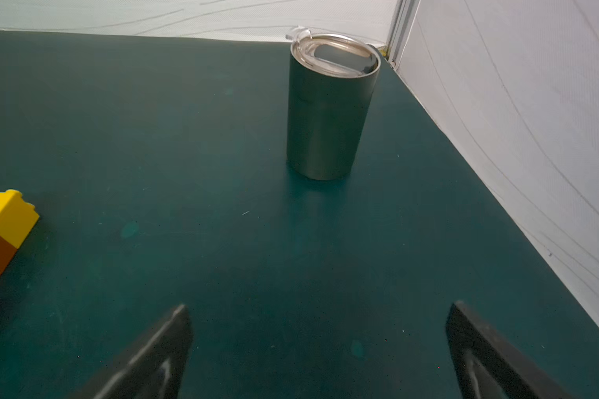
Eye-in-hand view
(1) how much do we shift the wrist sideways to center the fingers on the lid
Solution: Right: 16mm.
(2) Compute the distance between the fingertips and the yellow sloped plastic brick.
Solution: 252mm.
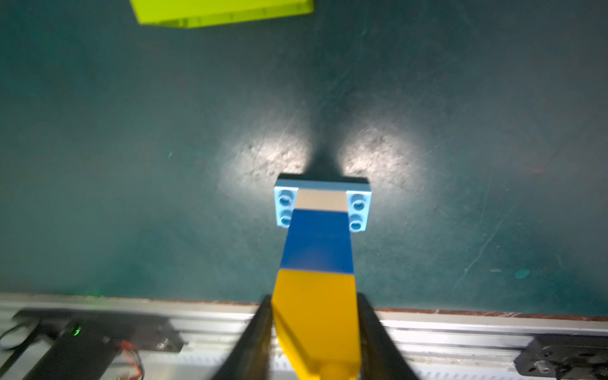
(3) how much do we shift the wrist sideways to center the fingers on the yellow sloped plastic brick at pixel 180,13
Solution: Left: 47mm.
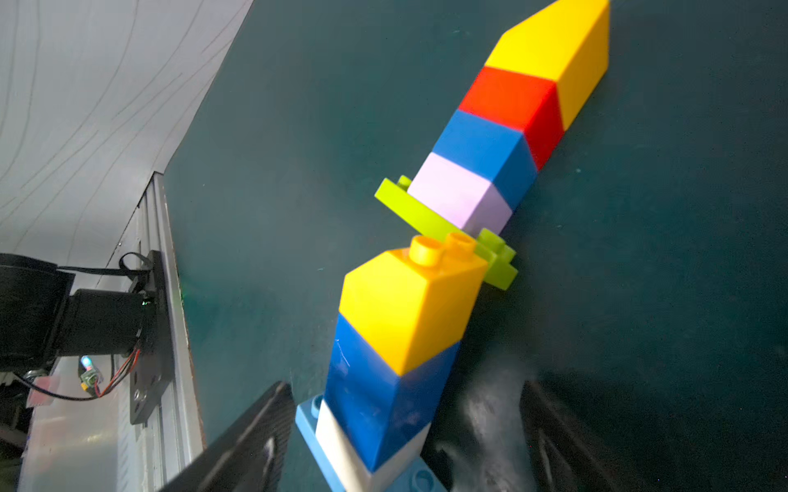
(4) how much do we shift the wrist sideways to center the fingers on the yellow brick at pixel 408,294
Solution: Right: 2mm.
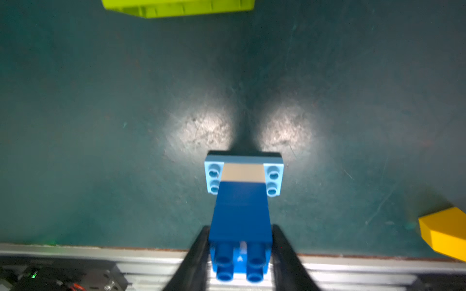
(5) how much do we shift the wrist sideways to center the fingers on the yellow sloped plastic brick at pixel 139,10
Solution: Left: 52mm.
